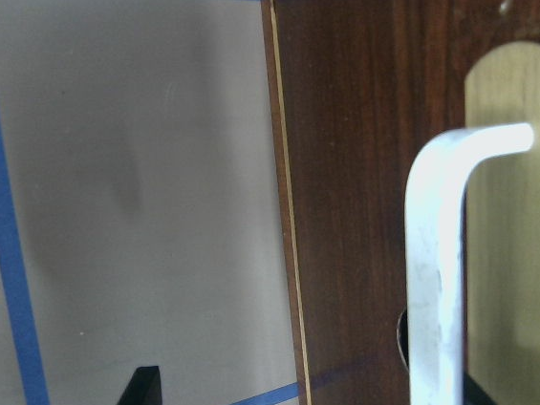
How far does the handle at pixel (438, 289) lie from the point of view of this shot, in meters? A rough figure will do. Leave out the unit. 0.11
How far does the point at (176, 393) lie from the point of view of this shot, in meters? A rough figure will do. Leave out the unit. 0.25
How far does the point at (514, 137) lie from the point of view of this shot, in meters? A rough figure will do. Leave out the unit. 0.12
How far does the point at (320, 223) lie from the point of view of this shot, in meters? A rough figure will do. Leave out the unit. 0.23
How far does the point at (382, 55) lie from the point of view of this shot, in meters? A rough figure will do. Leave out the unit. 0.17
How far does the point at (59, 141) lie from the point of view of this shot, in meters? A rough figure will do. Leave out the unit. 0.21
